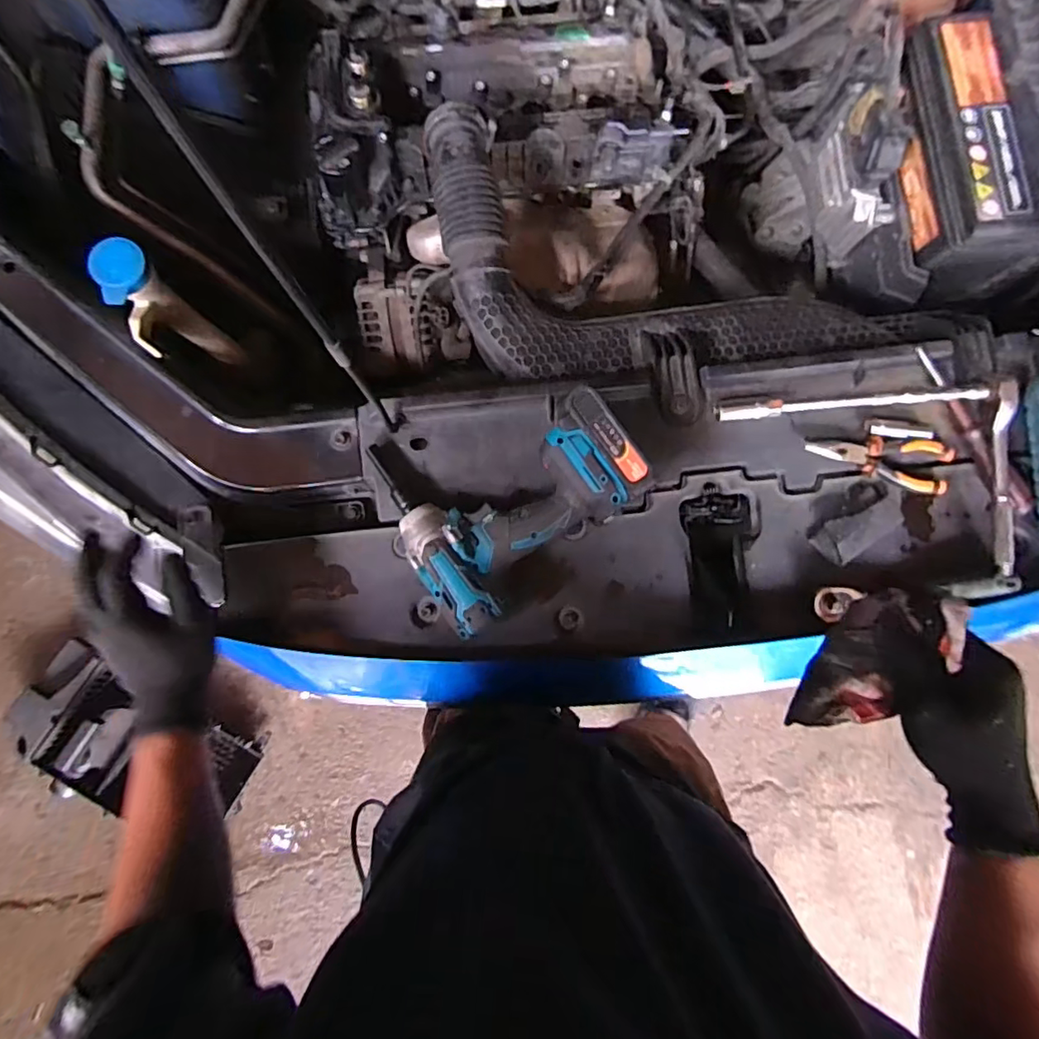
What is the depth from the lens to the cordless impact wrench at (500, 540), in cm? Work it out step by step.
Opposite edges: (423, 586), (628, 434)
Real size across the view ~ 24.0 cm
Size in pixels = sqrt((628 - 423)**2 + (586 - 434)**2) = 255 px
Focal length ~ 580 px
Distance = focal length * real size / size in pixels = 580 * 24.0 / 255 = 54.6 cm
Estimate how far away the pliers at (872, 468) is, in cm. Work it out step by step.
Opposite edges: (811, 453), (943, 480)
Real size across the view ~ 13.7 cm
Size in pixels = sqrt((943 - 811)**2 + (480 - 453)**2) = 135 px
Distance = focal length * real size / size in pixels = 580 * 13.7 / 135 = 58.9 cm
